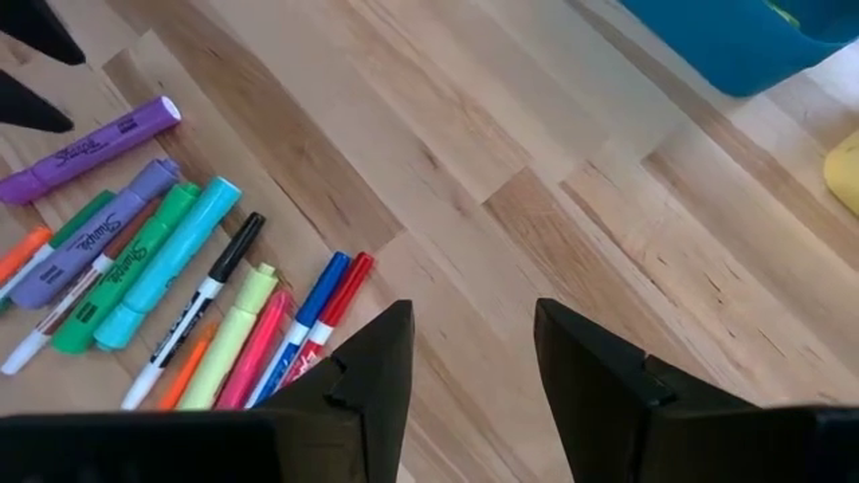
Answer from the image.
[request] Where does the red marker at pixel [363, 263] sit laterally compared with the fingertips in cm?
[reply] 5 left
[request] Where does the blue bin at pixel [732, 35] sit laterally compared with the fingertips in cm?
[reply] 15 right
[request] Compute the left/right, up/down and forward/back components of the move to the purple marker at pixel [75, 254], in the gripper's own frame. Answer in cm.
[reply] 23 left / 5 down / 15 forward
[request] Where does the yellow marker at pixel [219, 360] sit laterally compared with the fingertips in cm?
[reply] 14 left
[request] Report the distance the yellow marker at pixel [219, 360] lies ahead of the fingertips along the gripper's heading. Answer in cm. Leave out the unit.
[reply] 11
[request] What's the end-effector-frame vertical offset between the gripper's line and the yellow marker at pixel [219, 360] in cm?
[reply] 10 down
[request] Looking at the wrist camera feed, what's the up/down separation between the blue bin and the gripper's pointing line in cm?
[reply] 8 up
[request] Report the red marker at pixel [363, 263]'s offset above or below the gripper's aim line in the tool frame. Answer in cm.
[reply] 5 down
